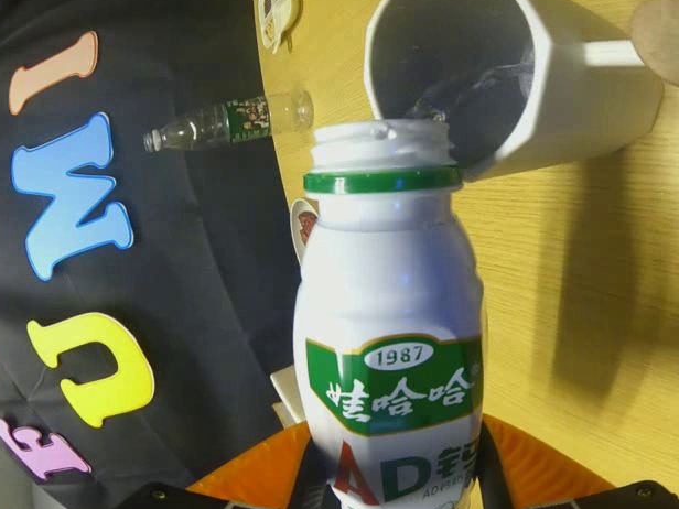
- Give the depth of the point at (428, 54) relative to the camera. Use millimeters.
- 130 millimeters.
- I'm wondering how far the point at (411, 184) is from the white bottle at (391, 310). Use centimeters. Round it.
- 3 centimeters.
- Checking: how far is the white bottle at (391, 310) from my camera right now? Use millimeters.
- 79 millimeters.
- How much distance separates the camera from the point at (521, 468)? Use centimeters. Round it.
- 8 centimeters.
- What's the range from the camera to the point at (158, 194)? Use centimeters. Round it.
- 69 centimeters.
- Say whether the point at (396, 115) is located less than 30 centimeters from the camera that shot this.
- Yes.
